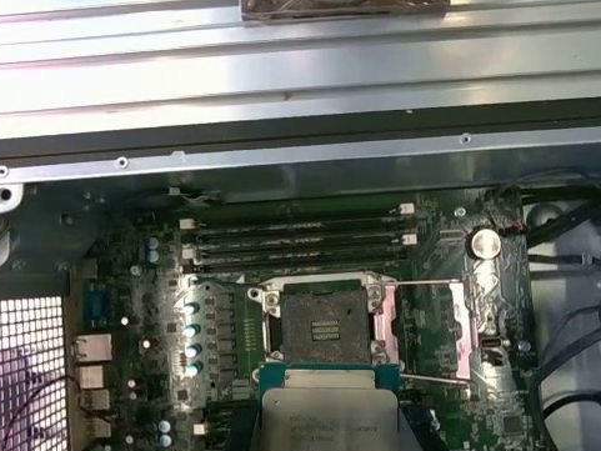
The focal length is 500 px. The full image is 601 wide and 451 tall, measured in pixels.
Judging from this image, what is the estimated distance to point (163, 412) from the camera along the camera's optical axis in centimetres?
33.3

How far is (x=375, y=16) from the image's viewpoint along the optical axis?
38.3 centimetres

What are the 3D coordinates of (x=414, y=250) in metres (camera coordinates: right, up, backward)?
(0.078, -0.017, -0.339)

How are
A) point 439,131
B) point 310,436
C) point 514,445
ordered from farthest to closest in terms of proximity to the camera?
point 514,445 > point 439,131 > point 310,436

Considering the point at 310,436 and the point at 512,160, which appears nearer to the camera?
the point at 310,436

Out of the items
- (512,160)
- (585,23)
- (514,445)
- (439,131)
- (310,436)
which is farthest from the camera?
(585,23)

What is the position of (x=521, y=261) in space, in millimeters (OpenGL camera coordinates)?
(152, -25, -341)

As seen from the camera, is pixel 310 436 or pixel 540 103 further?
pixel 540 103

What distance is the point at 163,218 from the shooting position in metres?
0.348

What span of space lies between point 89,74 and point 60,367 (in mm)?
222

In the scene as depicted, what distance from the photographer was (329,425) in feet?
0.509

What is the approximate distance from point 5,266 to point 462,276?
272 mm

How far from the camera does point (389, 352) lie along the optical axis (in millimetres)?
327

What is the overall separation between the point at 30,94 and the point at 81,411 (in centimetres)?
24.1

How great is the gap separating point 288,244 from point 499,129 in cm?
17.7

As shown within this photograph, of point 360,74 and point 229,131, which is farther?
point 360,74

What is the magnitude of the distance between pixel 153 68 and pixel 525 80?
0.283 metres

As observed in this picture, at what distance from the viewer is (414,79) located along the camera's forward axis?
377 mm

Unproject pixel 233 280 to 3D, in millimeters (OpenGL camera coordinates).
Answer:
(-47, -38, -342)

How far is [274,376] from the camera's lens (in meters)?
0.158

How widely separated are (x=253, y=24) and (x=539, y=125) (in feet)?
0.842

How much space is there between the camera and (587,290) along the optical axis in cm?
35.1

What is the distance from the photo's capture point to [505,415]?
330 mm
